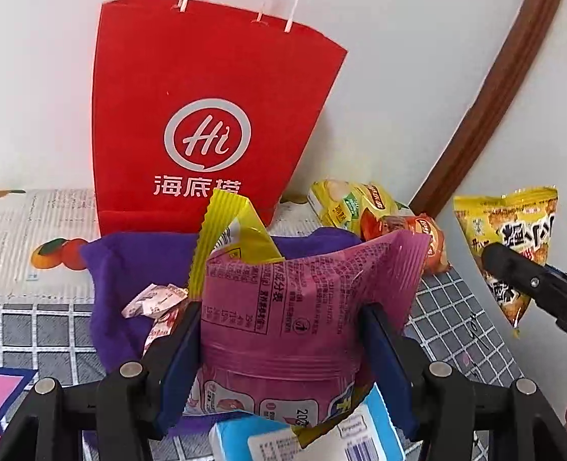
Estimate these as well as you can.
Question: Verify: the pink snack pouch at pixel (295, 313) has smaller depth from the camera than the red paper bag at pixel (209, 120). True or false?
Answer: true

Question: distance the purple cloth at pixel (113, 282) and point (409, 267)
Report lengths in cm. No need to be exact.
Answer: 27 cm

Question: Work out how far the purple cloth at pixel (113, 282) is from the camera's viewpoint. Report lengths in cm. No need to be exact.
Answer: 27 cm

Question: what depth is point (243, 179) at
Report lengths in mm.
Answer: 337 mm

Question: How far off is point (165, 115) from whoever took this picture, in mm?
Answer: 249 mm

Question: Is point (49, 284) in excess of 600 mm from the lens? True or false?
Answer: false

